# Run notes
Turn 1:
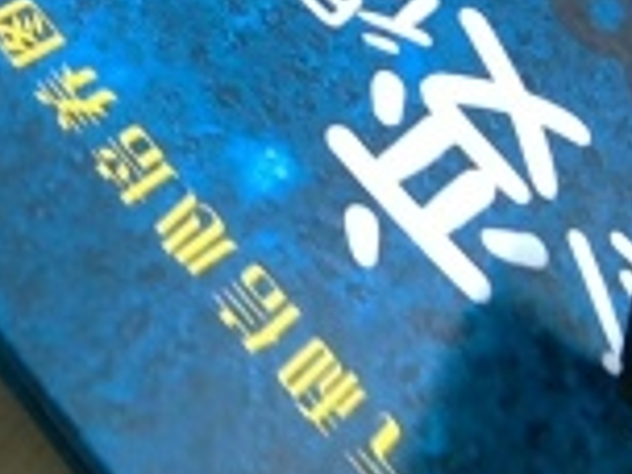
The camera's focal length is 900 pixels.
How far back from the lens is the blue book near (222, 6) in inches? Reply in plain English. The distance from the camera to the blue book near (222, 6) comes out to 3.8 inches.
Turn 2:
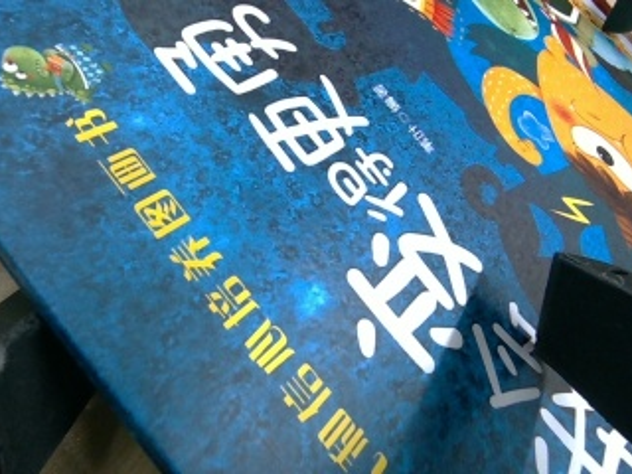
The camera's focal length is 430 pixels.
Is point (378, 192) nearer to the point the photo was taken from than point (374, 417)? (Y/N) N.
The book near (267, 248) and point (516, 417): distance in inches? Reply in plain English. The direct distance between the book near (267, 248) and point (516, 417) works out to 2.2 inches.
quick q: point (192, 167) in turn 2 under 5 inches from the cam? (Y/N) Y.
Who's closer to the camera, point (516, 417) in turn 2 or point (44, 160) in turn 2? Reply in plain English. Between point (516, 417) in turn 2 and point (44, 160) in turn 2, the one that comes first in depth is point (44, 160) in turn 2.
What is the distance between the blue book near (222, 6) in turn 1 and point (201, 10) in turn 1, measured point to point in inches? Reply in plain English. The distance of the blue book near (222, 6) in turn 1 from point (201, 10) in turn 1 is about 0.1 inches.
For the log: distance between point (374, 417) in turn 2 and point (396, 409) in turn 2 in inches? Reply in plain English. Point (396, 409) in turn 2 lies at a distance from point (374, 417) in turn 2 of about 0.2 inches.
